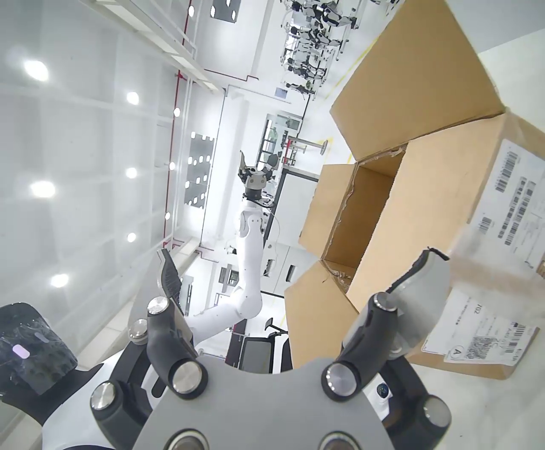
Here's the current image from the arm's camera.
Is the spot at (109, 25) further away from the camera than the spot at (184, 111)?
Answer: no
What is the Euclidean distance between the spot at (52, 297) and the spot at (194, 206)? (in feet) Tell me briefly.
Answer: I'd say 10.9 ft.
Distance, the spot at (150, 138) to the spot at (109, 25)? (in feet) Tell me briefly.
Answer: It's about 6.4 ft.
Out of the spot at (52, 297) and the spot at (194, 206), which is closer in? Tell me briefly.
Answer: That's the spot at (52, 297).
